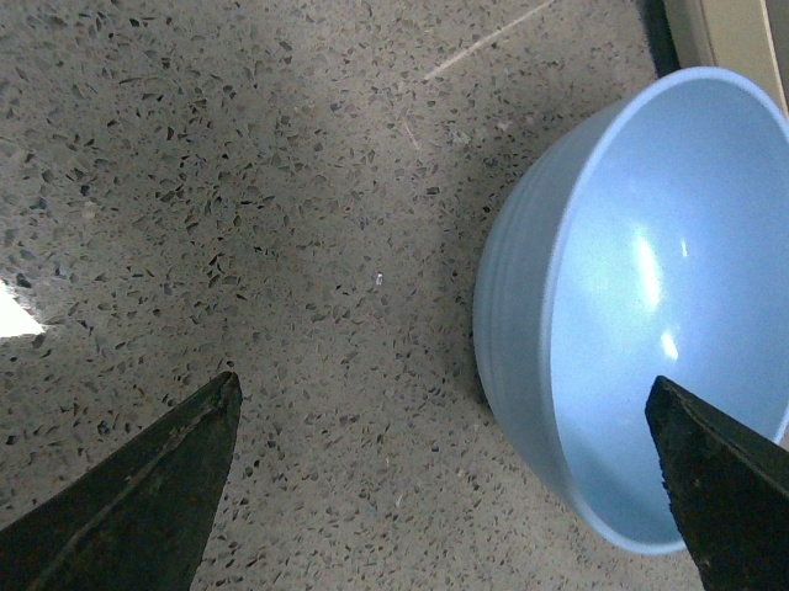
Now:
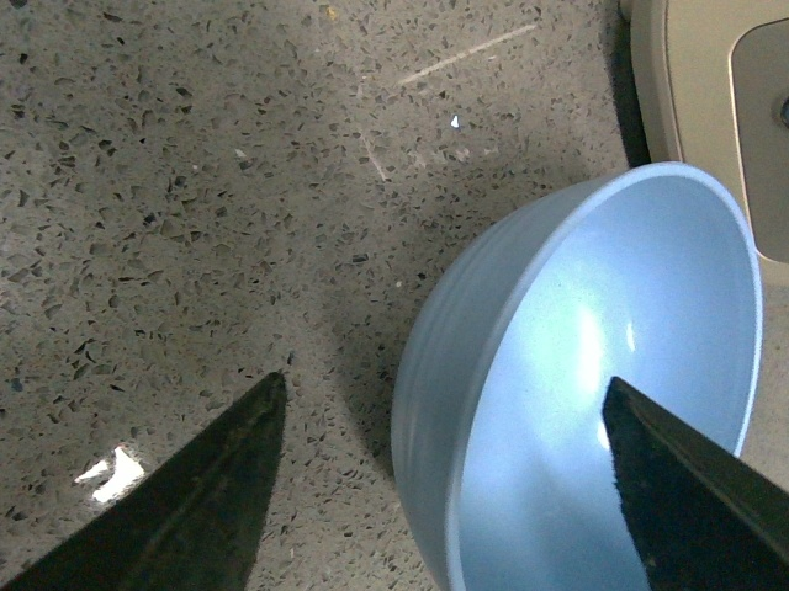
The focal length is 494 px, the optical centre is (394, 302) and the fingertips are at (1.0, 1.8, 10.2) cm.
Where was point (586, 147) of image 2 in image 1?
[626, 92]
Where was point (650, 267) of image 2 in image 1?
[692, 178]
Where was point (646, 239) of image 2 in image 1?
[685, 152]
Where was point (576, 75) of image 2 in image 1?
[612, 26]
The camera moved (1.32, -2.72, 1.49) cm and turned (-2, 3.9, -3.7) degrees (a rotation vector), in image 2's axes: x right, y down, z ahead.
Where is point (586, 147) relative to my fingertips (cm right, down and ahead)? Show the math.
Match in image 1: (626, 92)
Lens distortion: small
Corrected for the turn = (626, 92) rotated by (2, -3.9, 3.7) degrees = (602, 92)
Disparity in y = 92 − 147 = -55 px
Pixels from centre = 92 − 302 = -210 px
Depth = (focal length × move down − pixels from centre × move ahead) / disparity = (494 × (-2.72) − (-210) × 1.49) / (-55) = (-1343.68 − (-312.9)) / (-55) = -1030.78 / (-55) = 18.7 cm
Right of the camera = (x − centre x) × depth / focal length = (586 − 394) × 18.7 / 494 = 7.3 cm
Down from the camera = (y − centre y) × depth / focal length = (147 − 302) × 18.7 / 494 = -5.9 cm
From the fingertips = (right, down, depth) − fingertips = (7.3, -5.9, 18.7) − (1.0, 1.8, 10.2) = (6.3, -7.7, 8.5) cm
Would closing now pinch that exact spot? no
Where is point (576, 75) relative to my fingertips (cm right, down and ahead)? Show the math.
Match in image 1: (612, 26)
Lens distortion: small
Corrected for the turn = (612, 26) rotated by (2, -3.9, 3.7) degrees = (594, 25)
Disparity in y = 25 − 75 = -50 px
Pixels from centre = 25 − 302 = -277 px
Depth = (focal length × move down − pixels from centre × move ahead) / disparity = (494 × (-2.72) − (-277) × 1.49) / (-50) = (-1343.68 − (-412.73)) / (-50) = -930.95 / (-50) = 18.6 cm
Right of the camera = (x − centre x) × depth / focal length = (576 − 394) × 18.6 / 494 = 6.9 cm
Down from the camera = (y − centre y) × depth / focal length = (75 − 302) × 18.6 / 494 = -8.5 cm
From the fingertips = (right, down, depth) − fingertips = (6.9, -8.5, 18.6) − (1.0, 1.8, 10.2) = (5.9, -10.3, 8.4) cm
Would closing now pinch that exact spot? no
